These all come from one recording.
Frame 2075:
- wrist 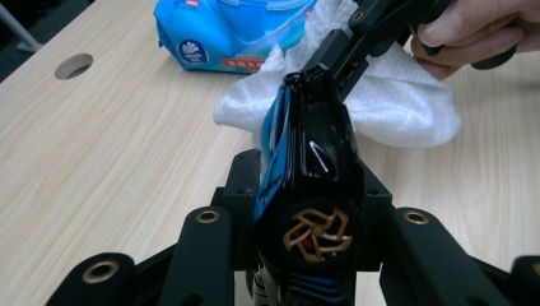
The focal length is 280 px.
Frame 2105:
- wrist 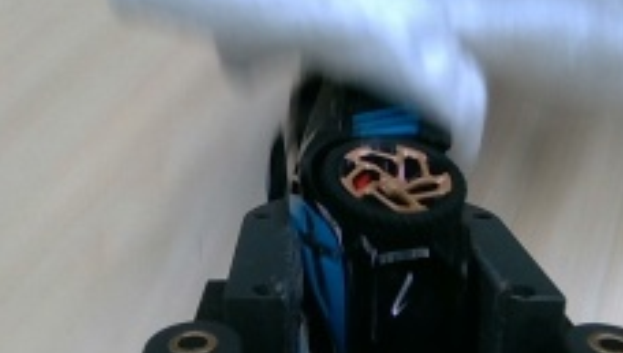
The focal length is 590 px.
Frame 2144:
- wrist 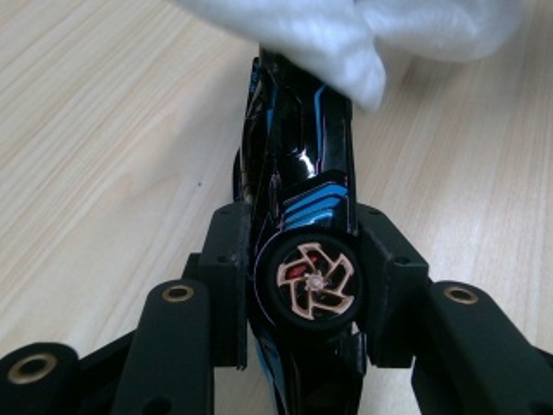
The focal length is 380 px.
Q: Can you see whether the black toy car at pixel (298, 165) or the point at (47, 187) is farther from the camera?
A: point at (47, 187)
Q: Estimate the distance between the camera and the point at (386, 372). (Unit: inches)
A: 4.9
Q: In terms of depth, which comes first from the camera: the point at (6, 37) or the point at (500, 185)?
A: point at (500, 185)
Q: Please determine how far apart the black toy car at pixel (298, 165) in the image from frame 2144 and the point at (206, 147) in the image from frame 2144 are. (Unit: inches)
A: 3.9
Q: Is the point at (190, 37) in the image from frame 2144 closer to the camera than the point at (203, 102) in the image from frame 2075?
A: yep
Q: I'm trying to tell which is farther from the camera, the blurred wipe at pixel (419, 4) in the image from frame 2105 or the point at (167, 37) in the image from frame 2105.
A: point at (167, 37) in the image from frame 2105
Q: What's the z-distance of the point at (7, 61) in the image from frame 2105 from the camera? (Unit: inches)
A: 10.3
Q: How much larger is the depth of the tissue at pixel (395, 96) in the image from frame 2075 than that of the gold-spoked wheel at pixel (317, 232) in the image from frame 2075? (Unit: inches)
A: 3.5
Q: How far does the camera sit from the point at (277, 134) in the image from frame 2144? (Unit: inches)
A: 3.7
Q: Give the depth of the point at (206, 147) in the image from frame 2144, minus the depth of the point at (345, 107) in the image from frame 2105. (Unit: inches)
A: 3.1
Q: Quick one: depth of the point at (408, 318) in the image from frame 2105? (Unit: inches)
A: 2.9
